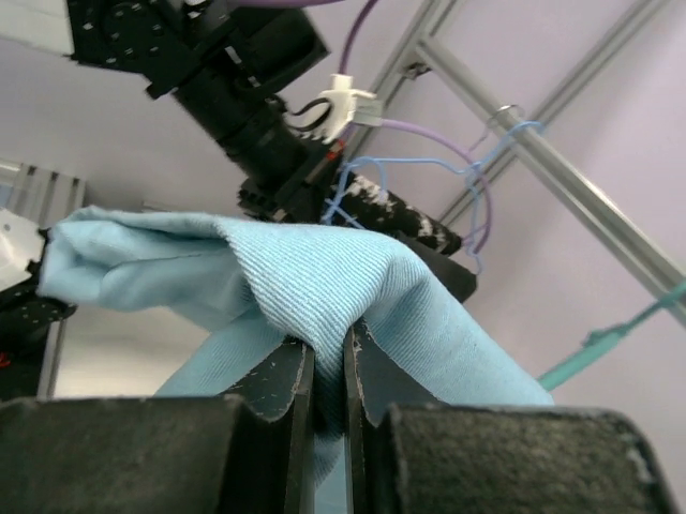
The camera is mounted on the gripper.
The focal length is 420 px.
Looking through the camera, the spot at (x=409, y=488) is about 3.0 cm away.
From where the picture was taken, the spot at (x=370, y=144) is about 76.1 cm away.
The image puts the spot at (x=257, y=172) at a depth of 35.9 cm.
In the depth comparison of the spot at (x=292, y=73) and the spot at (x=192, y=273), the closer one is the spot at (x=192, y=273).
The z-distance from the camera to the spot at (x=242, y=77) is 31.4 cm.
The distance between the lens and the spot at (x=583, y=21) is 70.1 cm.
